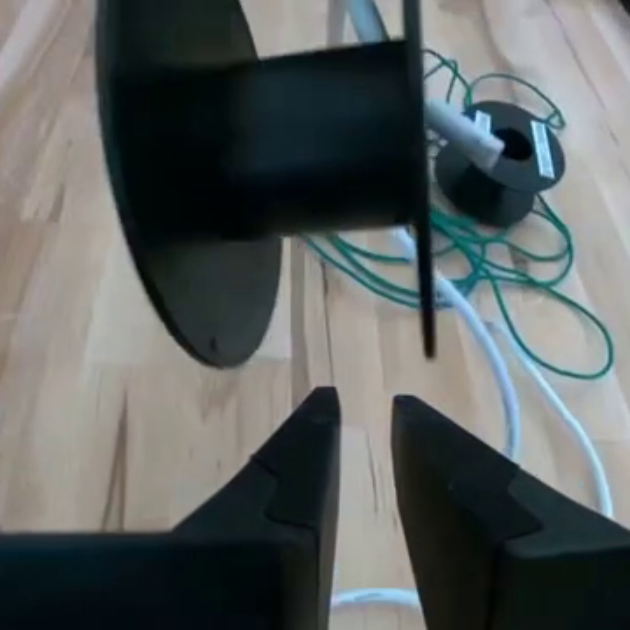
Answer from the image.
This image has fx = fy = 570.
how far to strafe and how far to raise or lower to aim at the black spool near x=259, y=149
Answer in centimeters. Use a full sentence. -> The planar move that aligns the end effector with the black spool near x=259, y=149 is 1.8 cm to the left and 5.0 cm up.
